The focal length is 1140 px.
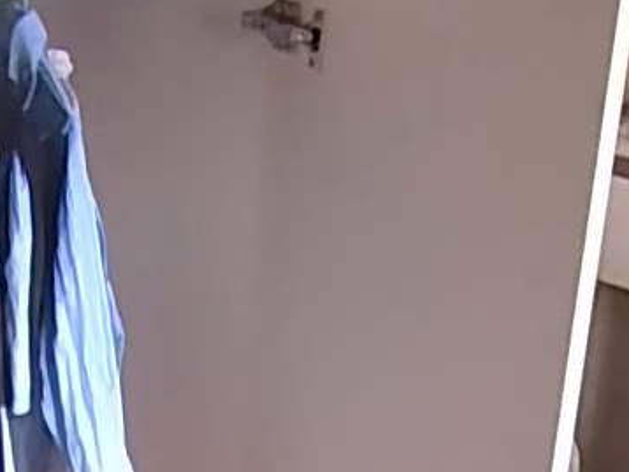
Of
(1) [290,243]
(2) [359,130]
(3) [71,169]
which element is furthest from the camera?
(1) [290,243]

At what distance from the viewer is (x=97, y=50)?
4.136 feet

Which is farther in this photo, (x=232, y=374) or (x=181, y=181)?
(x=232, y=374)

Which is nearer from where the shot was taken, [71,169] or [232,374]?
[71,169]

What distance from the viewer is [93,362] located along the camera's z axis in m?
1.161

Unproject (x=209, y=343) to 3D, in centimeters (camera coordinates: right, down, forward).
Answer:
(-15.0, 15.3, 164.1)

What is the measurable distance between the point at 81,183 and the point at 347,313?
0.521 metres

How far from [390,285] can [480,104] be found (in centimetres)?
35.4

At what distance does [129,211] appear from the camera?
4.958ft

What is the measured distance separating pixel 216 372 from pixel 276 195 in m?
0.330

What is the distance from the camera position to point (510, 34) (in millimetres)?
1140

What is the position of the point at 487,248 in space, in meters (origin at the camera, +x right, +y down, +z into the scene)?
(0.218, 0.015, 1.446)

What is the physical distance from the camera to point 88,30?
1229mm

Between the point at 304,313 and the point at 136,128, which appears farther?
the point at 304,313

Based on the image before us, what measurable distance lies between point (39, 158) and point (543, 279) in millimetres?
659

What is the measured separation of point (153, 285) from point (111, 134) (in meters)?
0.278

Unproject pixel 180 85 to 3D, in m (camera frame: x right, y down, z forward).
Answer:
(-0.156, -0.175, 1.306)

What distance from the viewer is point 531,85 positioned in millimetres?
1198

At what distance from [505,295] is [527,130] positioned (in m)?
0.298

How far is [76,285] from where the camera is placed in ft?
3.784

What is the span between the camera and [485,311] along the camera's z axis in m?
1.525

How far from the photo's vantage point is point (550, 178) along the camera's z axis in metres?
1.336

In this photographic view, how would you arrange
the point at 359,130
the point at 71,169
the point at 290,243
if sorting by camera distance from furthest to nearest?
1. the point at 290,243
2. the point at 359,130
3. the point at 71,169
